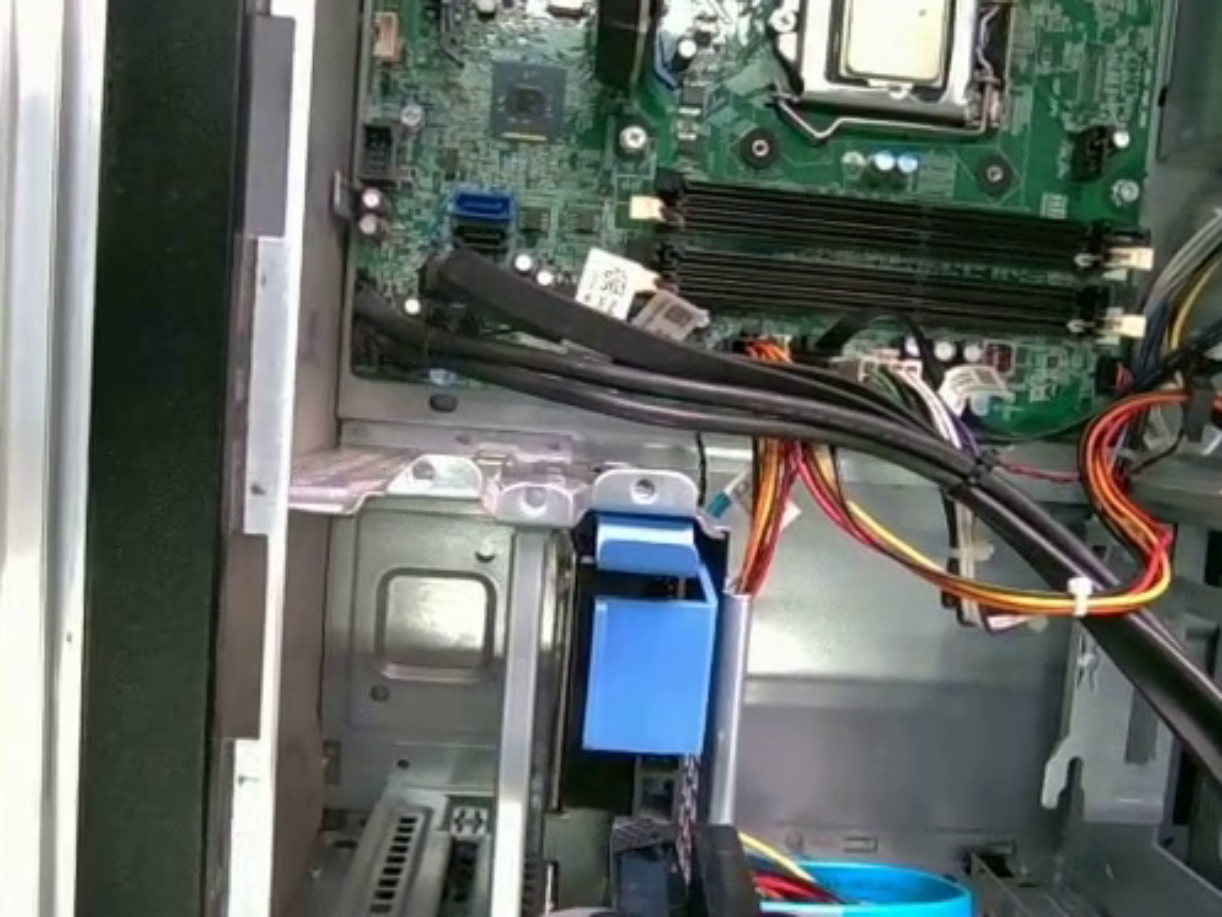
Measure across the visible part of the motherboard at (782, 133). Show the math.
True size ~ 24.5 cm
Edge pixels: (363, 106), (1146, 157)
Apparent size = sqrt((1146 - 363)**2 + (157 - 106)**2) = 785 px
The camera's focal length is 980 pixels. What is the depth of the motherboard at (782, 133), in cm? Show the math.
Depth = focal length * true size / apparent size = 980 * 24.5 / 785 = 30.6 cm
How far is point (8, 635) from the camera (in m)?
0.31
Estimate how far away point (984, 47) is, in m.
0.30
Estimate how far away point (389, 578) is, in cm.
31.4
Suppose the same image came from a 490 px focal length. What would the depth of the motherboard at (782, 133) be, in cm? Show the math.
Depth = focal length * true size / apparent size = 490 * 24.5 / 785 = 15.3 cm
